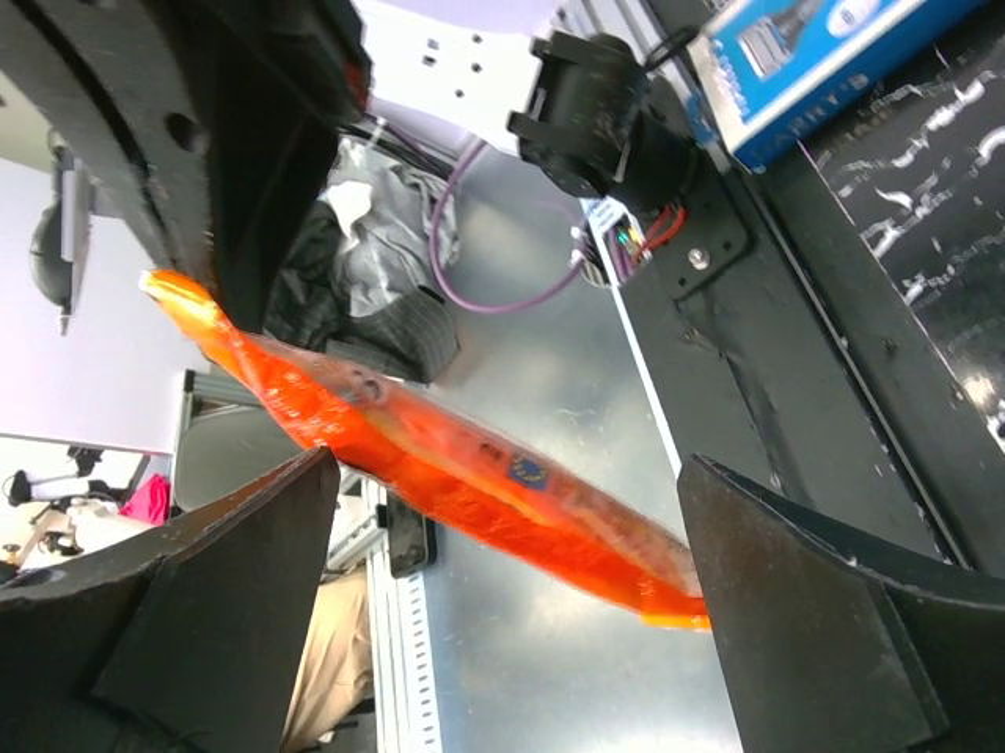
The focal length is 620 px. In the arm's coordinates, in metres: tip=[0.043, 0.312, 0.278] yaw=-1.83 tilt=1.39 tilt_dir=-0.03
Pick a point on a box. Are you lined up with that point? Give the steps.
Box: at (779, 63)
Spot straight below the gripper: (594, 482)
Offset right in the picture: about 0.008 m
Offset up in the picture: about 0.294 m
Picture right, in the arm's axes = (cos(yaw), sin(yaw)) = (cos(-1.83), sin(-1.83)) = (-0.256, -0.967)
Picture up, in the arm's axes = (-sin(yaw), cos(yaw)) = (0.967, -0.256)
Move = offset right * picture right + offset up * picture up = 0.008 * (-0.256, -0.967) + 0.294 * (0.967, -0.256) = (0.282, -0.083) m
Target = tip + move = (0.043, 0.312) + (0.282, -0.083) = (0.325, 0.229) m
Length of the move = sqrt(0.282^2 + (-0.083)^2) = 0.294 m
Lined up (within 0.02 m)? 0.294 >= 0.02, so no
